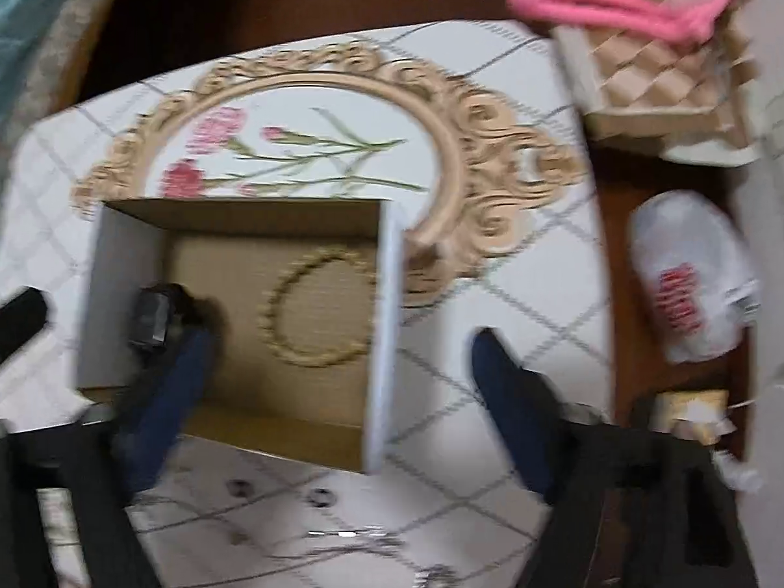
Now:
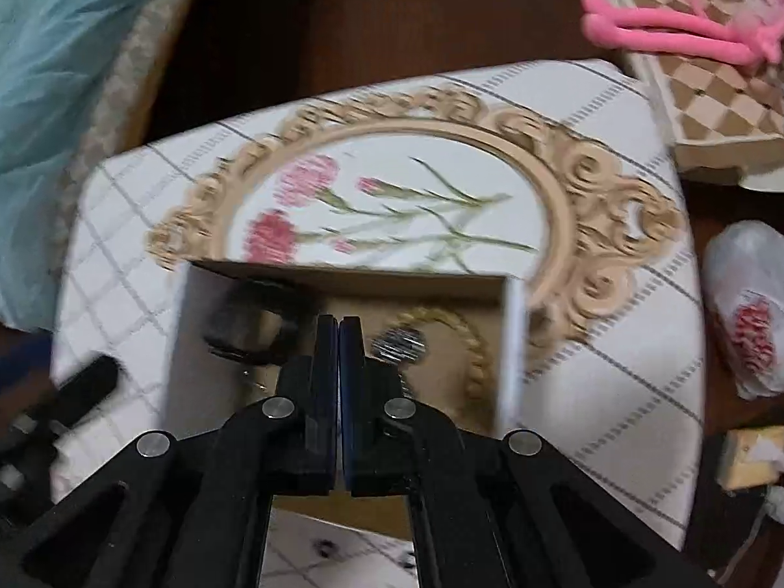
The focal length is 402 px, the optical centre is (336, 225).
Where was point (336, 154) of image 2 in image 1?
[244, 106]
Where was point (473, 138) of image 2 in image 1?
[370, 88]
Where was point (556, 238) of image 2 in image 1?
[449, 180]
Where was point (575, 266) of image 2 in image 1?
[467, 206]
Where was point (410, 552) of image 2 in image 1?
[320, 490]
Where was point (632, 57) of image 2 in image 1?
[558, 29]
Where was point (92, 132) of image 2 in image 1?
[26, 96]
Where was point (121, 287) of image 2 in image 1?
[49, 243]
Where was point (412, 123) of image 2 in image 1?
[314, 76]
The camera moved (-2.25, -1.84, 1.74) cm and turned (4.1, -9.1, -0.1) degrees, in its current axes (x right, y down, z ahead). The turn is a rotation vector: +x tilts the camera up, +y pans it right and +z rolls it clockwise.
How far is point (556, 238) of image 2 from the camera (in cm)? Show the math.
Match in image 1: (449, 180)
Lens distortion: too large to triangulate
Estimated depth ≈ 20.8 cm
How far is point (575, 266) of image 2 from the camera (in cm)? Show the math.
Match in image 1: (467, 206)
Lens distortion: too large to triangulate
Estimated depth ≈ 19.8 cm
